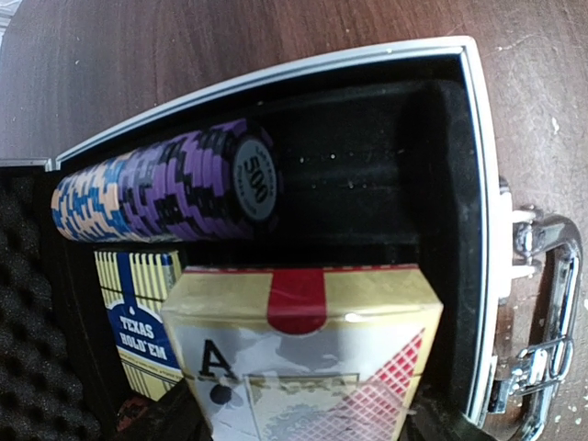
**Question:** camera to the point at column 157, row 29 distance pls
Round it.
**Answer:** 14 cm

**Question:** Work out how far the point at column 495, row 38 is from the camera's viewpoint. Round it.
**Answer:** 8 cm

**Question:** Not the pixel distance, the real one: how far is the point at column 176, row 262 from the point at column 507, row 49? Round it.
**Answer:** 16 cm

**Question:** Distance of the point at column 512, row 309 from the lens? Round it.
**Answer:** 9 cm

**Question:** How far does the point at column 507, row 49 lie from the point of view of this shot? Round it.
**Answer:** 8 cm

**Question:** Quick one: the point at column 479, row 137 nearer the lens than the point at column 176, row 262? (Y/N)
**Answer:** Y

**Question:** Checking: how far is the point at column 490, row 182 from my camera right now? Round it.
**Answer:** 6 cm

